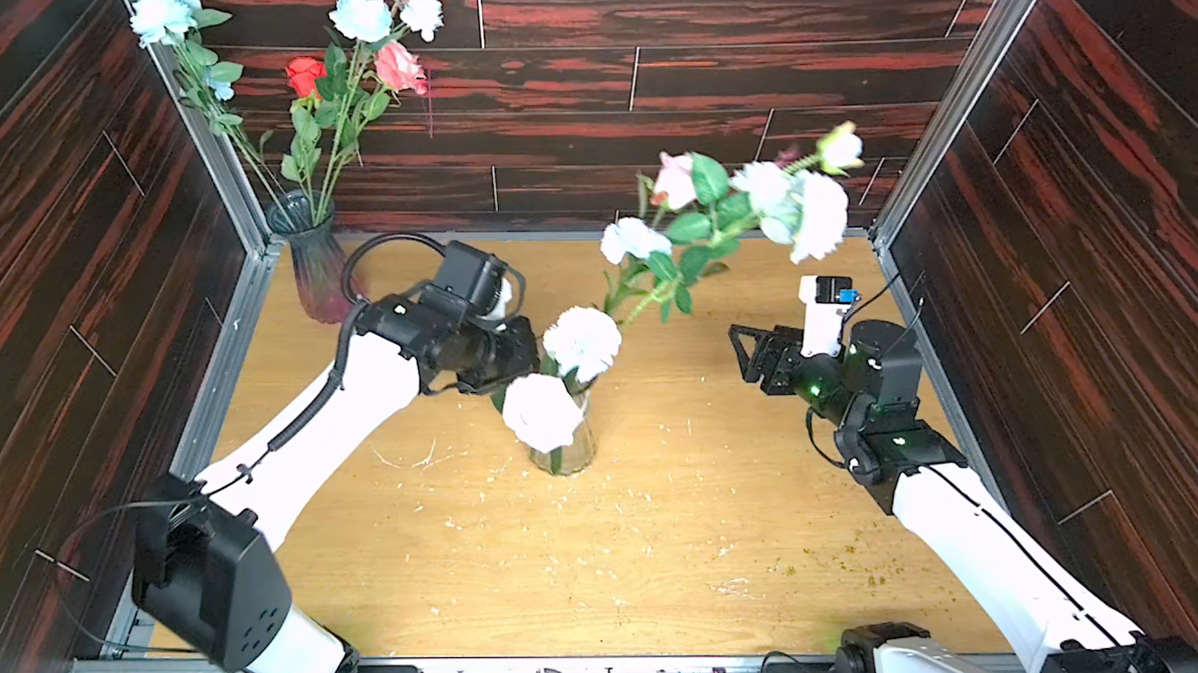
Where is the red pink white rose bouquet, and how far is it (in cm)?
(369, 60), 85.9 cm
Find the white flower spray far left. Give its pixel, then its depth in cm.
(165, 9), 80.7 cm
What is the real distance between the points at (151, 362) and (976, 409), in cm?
123.8
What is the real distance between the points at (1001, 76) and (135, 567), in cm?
119.3
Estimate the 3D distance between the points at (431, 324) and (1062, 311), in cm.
80.4
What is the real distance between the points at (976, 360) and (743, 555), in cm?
49.2
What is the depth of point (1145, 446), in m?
0.717
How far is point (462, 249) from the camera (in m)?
0.641
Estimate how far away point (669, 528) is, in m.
0.885
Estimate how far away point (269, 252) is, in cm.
123.5
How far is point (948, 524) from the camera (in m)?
0.529
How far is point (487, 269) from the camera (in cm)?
64.5
